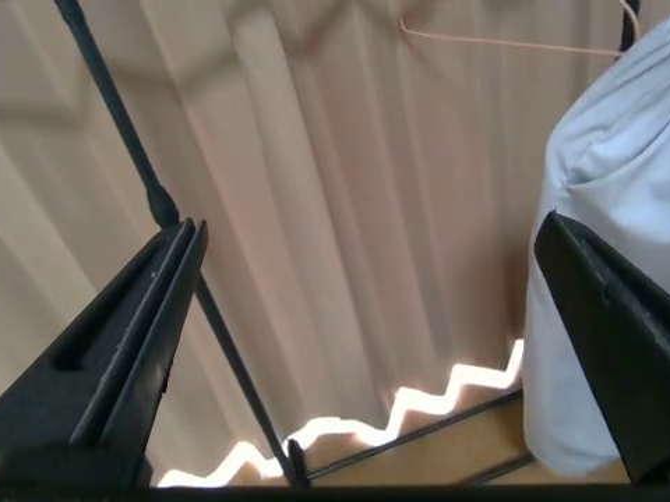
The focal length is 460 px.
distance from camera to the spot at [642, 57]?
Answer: 38.0 cm.
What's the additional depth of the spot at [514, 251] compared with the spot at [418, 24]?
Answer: 27.5 cm.
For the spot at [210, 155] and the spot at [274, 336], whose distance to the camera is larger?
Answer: The spot at [274, 336].
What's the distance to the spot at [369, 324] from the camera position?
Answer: 104.0 cm.
